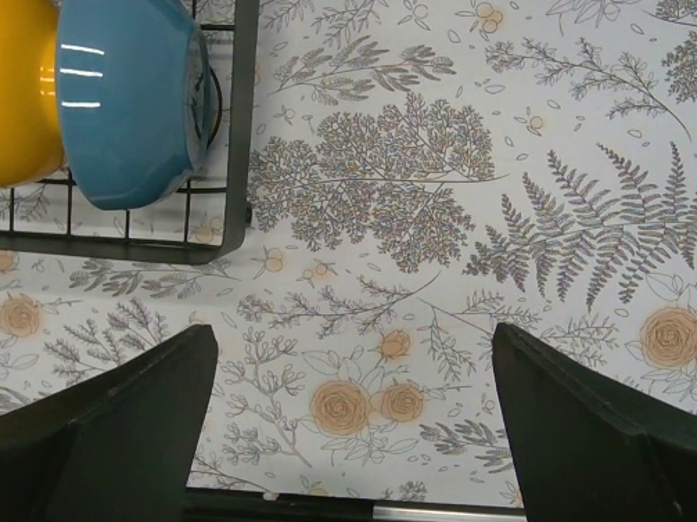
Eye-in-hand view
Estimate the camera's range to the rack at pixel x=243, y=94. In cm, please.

~28.9cm

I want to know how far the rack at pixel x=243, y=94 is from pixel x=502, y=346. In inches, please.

~8.2in

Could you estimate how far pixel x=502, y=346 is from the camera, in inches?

~5.5in

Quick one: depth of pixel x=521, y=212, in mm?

~331mm

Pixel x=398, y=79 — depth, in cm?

~32.5cm

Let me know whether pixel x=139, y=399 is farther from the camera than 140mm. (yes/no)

no

